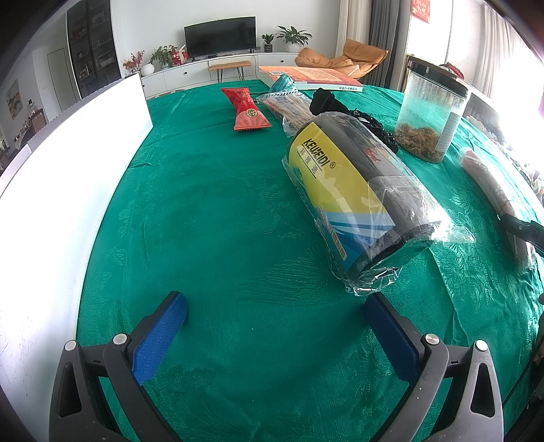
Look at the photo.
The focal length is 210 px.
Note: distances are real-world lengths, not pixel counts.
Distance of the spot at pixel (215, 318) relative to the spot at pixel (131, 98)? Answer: 0.280 metres
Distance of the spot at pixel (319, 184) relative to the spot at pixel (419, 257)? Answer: 0.092 metres
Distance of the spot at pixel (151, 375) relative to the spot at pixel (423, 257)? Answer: 0.179 metres
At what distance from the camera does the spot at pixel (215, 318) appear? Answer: 0.106 metres
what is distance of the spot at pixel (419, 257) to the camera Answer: 0.126 metres
